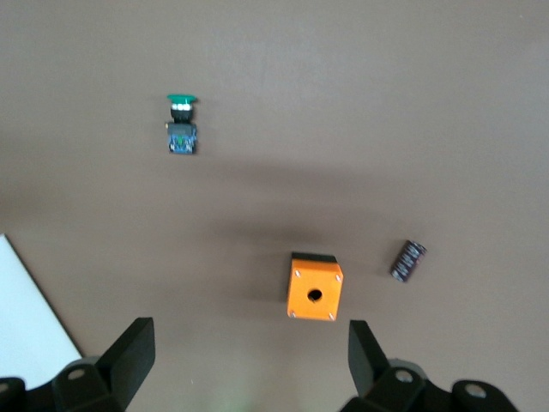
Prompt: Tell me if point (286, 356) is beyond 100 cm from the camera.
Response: no

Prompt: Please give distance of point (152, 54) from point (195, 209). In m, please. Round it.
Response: I'd say 0.23 m.

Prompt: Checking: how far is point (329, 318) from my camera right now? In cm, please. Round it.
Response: Somewhere near 49 cm.

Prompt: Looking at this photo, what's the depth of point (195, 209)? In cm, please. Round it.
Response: Roughly 51 cm.

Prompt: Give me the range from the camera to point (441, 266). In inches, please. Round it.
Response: 21 in, roughly.

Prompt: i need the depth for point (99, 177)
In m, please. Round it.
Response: Approximately 0.50 m.

